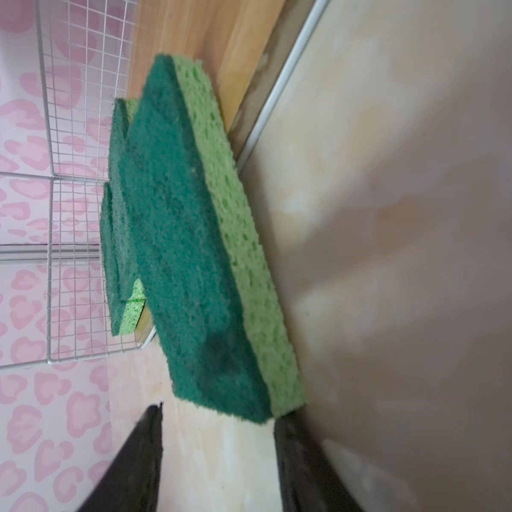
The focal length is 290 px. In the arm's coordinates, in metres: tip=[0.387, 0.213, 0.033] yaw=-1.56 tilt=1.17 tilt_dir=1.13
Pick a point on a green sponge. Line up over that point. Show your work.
Green sponge: at (211, 297)
Going straight down, the gripper lands at: (222, 418)
Error right in the image ≈ 0.002 m
Error up in the image ≈ 0.039 m
Image right, in the arm's axes = (cos(yaw), sin(yaw)) = (cos(-1.56), sin(-1.56)) = (0.011, -1.000)
Image up, in the arm's axes = (-sin(yaw), cos(yaw)) = (1.000, 0.011)
Move = error right · image right + error up · image up = 0.002 · (0.011, -1.000) + 0.039 · (1.000, 0.011) = (0.039, -0.002) m
Goal = tip + move = (0.387, 0.213) + (0.039, -0.002) = (0.426, 0.211) m
Length of the move = √(0.039² + (-0.002)²) = 0.039 m
Lined up before the move (within 0.02 m)? 0.039 ≥ 0.02, so no
